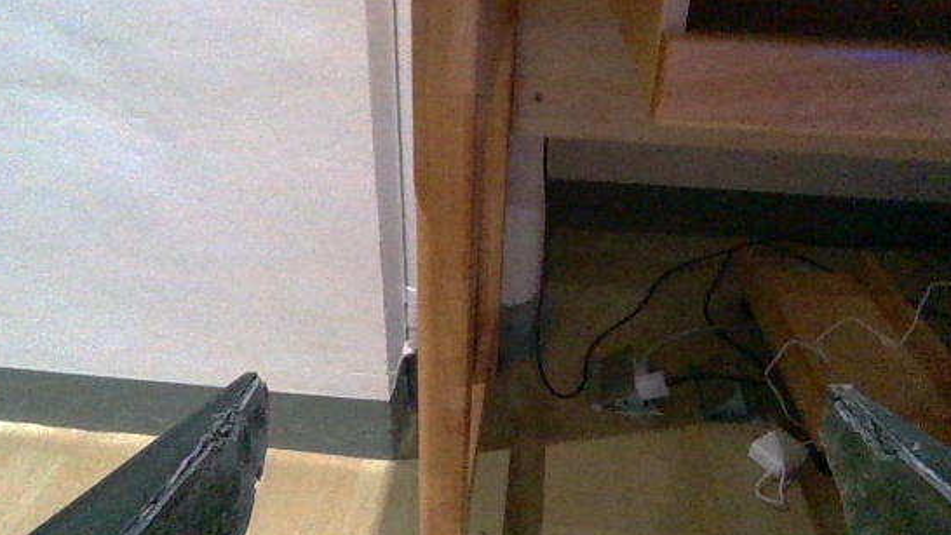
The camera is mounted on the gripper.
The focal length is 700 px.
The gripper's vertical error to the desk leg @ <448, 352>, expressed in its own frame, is 23 cm down.
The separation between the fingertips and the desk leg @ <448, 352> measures 39 cm.
